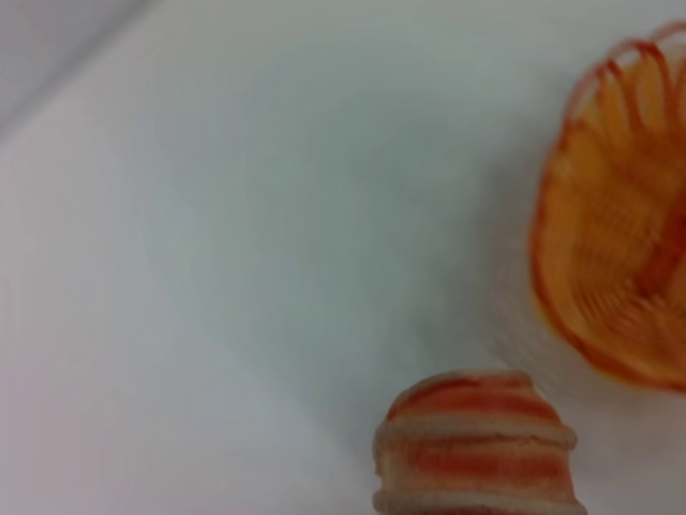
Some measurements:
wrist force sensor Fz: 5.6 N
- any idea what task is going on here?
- Can't say for sure, but the camera is over a pale surface near an orange container, so it may be a pick or place involving that.
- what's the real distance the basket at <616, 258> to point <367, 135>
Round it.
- 13 cm
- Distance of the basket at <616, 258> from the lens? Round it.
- 29 cm
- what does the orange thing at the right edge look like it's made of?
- It looks like woven wicker or a similar woven strand material.
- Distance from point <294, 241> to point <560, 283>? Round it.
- 12 cm
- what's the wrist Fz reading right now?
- The wrist Fz reading is 5.6 N.
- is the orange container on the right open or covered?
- It's open at the top, with no lid visible.
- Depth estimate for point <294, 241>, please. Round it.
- 31 cm
